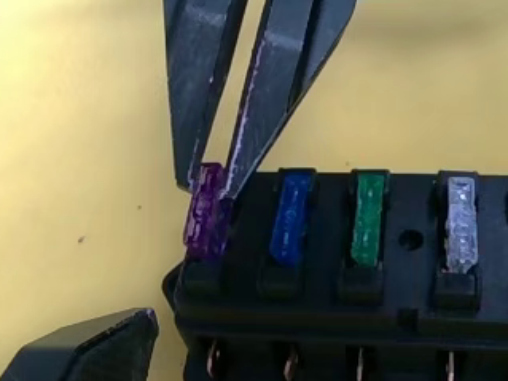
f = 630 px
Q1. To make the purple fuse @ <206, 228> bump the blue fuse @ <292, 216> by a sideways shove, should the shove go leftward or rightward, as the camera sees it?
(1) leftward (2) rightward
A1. 2

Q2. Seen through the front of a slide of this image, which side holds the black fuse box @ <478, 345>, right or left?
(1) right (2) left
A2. 1

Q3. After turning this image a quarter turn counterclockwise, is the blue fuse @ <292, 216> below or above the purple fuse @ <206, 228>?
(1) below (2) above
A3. 2

